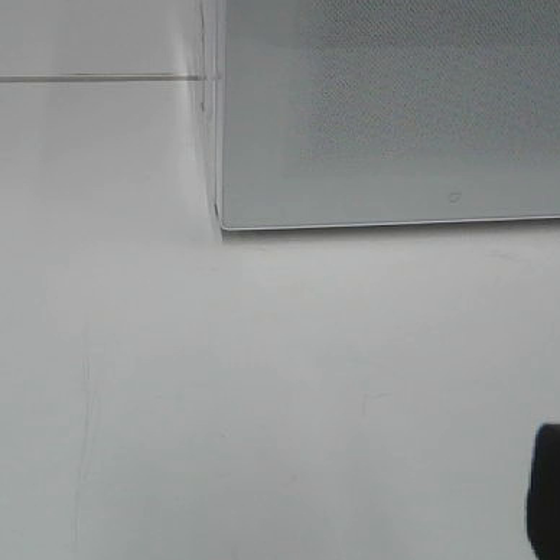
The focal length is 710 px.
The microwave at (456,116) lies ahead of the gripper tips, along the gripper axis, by 380mm.
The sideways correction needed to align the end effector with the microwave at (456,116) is 140mm right.
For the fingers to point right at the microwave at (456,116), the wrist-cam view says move up.
